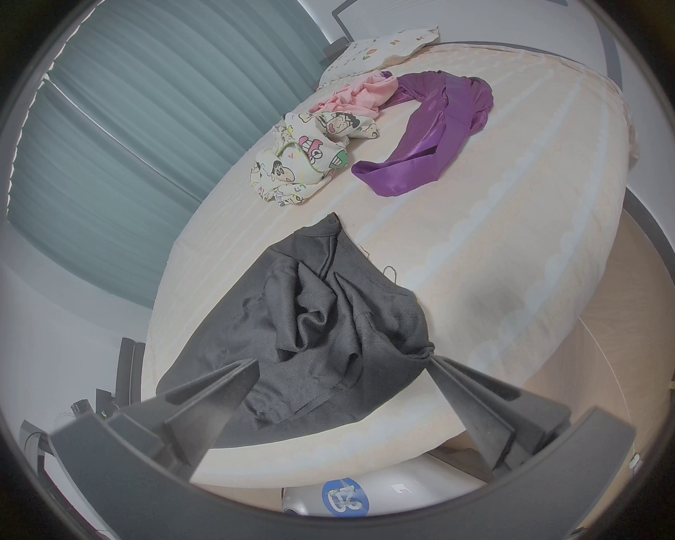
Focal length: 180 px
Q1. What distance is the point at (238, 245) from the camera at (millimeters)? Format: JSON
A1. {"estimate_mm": 338}

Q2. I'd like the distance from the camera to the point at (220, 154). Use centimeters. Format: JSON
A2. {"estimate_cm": 115.4}

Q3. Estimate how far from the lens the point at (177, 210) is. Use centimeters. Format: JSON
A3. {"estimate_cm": 123.8}

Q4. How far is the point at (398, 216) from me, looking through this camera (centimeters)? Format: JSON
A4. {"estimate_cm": 17.4}

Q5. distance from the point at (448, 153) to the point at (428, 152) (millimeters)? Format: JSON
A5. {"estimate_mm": 30}

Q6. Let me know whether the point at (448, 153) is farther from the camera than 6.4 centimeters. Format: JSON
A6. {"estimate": true}

